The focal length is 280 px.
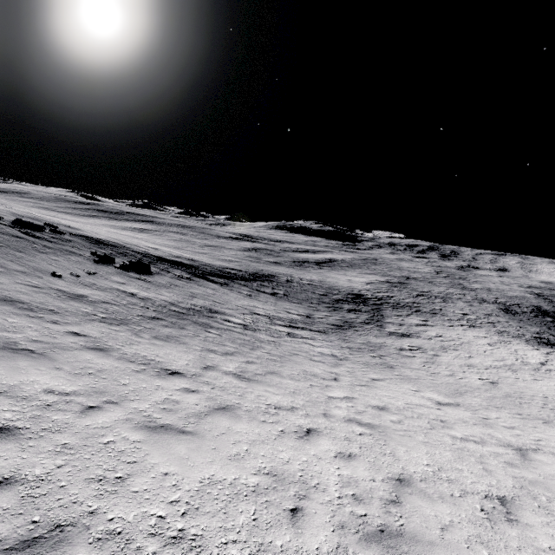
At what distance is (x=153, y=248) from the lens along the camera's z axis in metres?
35.8

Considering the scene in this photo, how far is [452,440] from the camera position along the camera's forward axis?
8.45 m

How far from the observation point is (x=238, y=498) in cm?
415

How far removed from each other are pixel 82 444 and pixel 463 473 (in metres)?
8.07

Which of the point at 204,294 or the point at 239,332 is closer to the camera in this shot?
the point at 239,332

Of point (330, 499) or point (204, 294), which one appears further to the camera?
point (204, 294)

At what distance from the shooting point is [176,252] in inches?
1524

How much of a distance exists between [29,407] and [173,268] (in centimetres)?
2432

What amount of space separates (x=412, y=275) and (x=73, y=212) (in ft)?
304

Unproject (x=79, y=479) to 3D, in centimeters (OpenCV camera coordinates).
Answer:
(-263, 269, 368)

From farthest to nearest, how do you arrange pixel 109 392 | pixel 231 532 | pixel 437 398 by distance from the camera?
1. pixel 437 398
2. pixel 109 392
3. pixel 231 532

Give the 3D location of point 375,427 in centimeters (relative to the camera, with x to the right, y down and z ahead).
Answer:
(289, 440, 816)

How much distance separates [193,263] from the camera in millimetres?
34750

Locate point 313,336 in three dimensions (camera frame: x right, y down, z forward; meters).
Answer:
(2.61, 4.30, 20.09)

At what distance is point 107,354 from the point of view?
782 centimetres

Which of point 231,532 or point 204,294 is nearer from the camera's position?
point 231,532

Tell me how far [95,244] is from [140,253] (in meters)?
4.27

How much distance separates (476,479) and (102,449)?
25.9 feet

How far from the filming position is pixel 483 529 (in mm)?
4809

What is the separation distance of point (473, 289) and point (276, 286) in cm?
4456

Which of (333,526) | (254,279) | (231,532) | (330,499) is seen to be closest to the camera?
(231,532)

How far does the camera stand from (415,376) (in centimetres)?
1564

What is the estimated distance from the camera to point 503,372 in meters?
18.8
